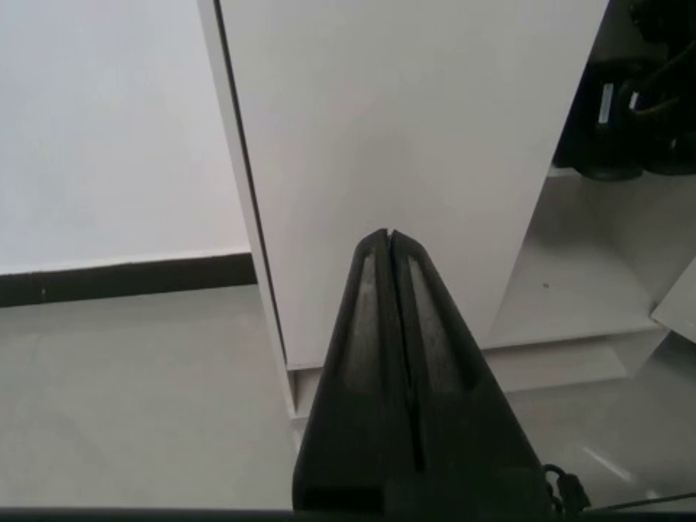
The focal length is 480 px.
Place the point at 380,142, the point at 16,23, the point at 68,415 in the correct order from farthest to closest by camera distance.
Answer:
the point at 68,415
the point at 16,23
the point at 380,142

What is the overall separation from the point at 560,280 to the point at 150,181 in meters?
0.46

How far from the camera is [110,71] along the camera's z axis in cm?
44.4

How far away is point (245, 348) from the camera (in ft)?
1.91

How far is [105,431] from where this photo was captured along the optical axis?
52.1 centimetres

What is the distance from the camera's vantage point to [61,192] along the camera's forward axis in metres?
0.52

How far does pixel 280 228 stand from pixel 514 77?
0.17 m

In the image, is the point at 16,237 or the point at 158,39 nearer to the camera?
the point at 158,39

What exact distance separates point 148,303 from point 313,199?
0.41m

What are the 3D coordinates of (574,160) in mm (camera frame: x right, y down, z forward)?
(174, -77, 361)

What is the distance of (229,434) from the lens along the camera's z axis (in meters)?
0.52

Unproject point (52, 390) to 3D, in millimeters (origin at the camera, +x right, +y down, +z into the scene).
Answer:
(-343, 151, 550)

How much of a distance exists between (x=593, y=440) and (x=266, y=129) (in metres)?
0.50

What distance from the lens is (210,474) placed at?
0.49m

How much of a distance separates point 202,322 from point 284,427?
0.570 feet

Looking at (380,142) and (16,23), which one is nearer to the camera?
(380,142)

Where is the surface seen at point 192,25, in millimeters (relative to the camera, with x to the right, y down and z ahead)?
(-140, -212, 428)

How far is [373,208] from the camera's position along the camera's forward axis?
1.037ft

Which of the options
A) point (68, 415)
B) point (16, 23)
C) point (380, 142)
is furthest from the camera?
point (68, 415)

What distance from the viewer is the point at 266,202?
300 millimetres

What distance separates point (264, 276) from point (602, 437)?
43.8 centimetres

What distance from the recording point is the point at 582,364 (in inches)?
22.61

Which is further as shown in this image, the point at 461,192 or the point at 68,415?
the point at 68,415
